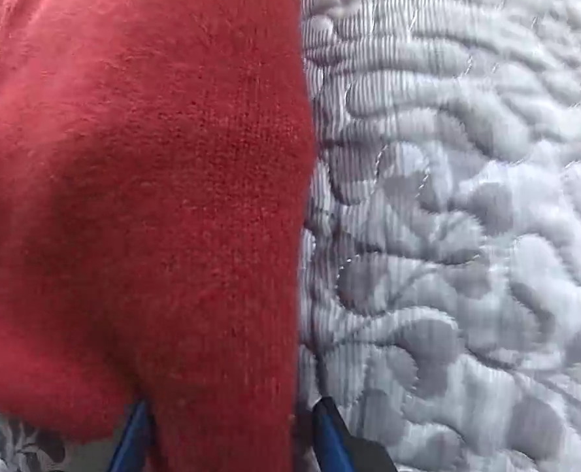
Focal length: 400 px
The depth of the surface at (x=445, y=74) is 114 millimetres.
The estimated depth of the surface at (x=528, y=333) from the camera is 93 millimetres.
Relative to the camera, the surface at (x=143, y=241) sits at a depth of 104 millimetres.
Ranking the surface at (x=335, y=141) and the surface at (x=470, y=286) by depth, the farther comes out as the surface at (x=335, y=141).
The camera is separated from the surface at (x=259, y=320) by 99 millimetres.
